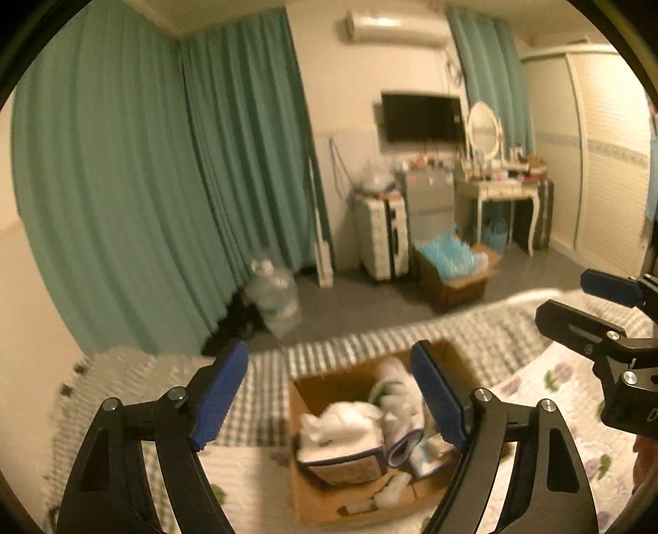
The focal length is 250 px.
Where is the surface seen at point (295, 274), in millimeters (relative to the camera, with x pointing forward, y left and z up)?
(2199, 272, 8)

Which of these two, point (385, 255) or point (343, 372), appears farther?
point (385, 255)

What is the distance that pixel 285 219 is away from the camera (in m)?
1.937

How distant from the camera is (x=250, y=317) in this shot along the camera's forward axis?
165.8cm

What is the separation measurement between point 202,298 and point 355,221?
4.129ft

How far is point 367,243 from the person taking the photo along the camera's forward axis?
1804 mm

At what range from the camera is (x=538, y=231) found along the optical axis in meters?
1.704

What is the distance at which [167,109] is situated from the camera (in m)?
1.125

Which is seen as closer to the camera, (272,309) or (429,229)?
(272,309)

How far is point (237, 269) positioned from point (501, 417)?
212.8 cm

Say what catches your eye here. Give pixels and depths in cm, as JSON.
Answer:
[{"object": "grey-and-white checked bedspread", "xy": [263, 369], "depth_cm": 42.5}]

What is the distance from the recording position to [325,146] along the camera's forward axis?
5.661 ft

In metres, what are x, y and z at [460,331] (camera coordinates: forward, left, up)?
(0.416, -0.248, -0.104)

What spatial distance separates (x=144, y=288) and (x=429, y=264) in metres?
1.546

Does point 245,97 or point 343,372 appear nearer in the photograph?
point 343,372

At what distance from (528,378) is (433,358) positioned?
370mm

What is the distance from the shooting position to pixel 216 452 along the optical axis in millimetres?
265

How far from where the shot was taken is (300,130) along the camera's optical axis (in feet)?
5.562
